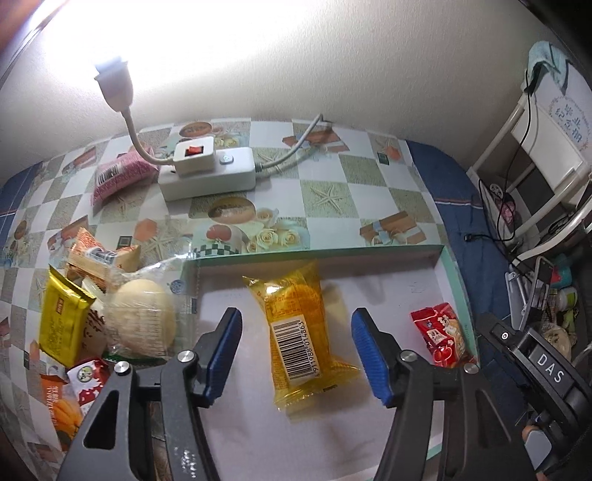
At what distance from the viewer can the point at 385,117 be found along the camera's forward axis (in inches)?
13.54

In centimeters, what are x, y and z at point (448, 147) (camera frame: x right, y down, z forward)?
(36.2, -25.2, 40.0)

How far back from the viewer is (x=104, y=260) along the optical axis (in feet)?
0.522

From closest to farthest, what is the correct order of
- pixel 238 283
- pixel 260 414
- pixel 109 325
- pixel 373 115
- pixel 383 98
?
pixel 109 325 → pixel 260 414 → pixel 238 283 → pixel 383 98 → pixel 373 115

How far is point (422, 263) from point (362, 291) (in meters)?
0.098

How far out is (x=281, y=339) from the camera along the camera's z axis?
0.509 ft

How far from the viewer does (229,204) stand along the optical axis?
0.248m

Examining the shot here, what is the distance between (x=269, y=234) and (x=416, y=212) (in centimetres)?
21.5

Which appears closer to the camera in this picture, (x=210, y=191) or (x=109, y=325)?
(x=109, y=325)

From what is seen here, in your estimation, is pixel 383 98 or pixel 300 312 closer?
pixel 300 312

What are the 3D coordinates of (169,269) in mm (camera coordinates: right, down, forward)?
(-89, 10, 143)

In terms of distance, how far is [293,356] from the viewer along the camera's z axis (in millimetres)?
152

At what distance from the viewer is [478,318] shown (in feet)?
0.768

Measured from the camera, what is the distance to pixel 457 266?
0.266 meters

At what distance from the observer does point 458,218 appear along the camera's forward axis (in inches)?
12.29

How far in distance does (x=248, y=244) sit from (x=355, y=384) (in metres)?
0.174

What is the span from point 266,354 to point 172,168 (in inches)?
8.87

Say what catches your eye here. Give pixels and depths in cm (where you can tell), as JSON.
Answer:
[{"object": "red snack packet", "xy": [442, 339], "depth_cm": 17.8}, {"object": "gold packet", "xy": [61, 318]}, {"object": "pink packet", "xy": [117, 176], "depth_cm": 20.8}, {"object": "yellow snack packet", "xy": [300, 333], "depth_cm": 15.7}, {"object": "white power strip", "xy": [207, 174], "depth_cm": 22.6}, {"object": "green-rimmed tray", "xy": [333, 252], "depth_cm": 20.9}]
